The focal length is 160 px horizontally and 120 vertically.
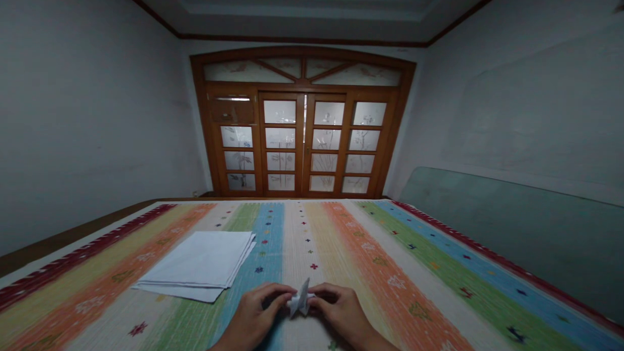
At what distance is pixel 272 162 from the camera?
233.4cm

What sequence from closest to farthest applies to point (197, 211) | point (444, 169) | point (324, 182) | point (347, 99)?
point (197, 211) < point (444, 169) < point (347, 99) < point (324, 182)

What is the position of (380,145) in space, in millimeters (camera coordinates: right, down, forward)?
(975, -565, 2338)

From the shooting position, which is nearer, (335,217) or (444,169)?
(335,217)

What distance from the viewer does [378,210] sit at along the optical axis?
84.8 centimetres

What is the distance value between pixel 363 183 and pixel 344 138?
3.237 ft

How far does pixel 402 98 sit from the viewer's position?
204.4 centimetres

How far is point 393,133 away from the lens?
7.286ft

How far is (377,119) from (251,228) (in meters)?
2.253

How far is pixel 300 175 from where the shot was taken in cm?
248.4

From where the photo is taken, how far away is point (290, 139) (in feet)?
7.034

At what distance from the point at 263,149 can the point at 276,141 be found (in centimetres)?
26.3

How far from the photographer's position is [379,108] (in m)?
2.072

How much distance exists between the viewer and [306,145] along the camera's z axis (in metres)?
2.227

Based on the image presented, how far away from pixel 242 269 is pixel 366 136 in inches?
91.52

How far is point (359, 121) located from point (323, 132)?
0.487 metres

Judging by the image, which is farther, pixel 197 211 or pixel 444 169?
pixel 444 169

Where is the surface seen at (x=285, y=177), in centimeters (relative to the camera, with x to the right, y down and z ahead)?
(-43.2, 3.7, 249.2)

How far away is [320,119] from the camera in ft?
6.978

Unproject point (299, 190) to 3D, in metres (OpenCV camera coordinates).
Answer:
(-0.210, 0.329, 2.637)

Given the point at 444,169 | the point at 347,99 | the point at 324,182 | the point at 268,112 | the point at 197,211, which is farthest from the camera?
the point at 268,112

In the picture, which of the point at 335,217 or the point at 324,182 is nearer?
the point at 335,217

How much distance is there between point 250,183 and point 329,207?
78.47 inches
